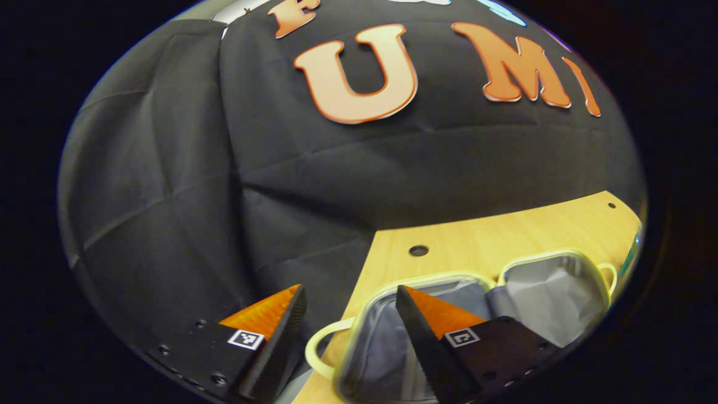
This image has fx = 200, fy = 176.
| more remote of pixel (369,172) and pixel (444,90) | pixel (369,172) |
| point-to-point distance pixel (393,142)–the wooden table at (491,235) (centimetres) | 41.5 |
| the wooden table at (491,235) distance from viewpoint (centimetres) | 47.8 |
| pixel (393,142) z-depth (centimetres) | 49.8 |
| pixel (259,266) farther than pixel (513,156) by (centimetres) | 16.6 |
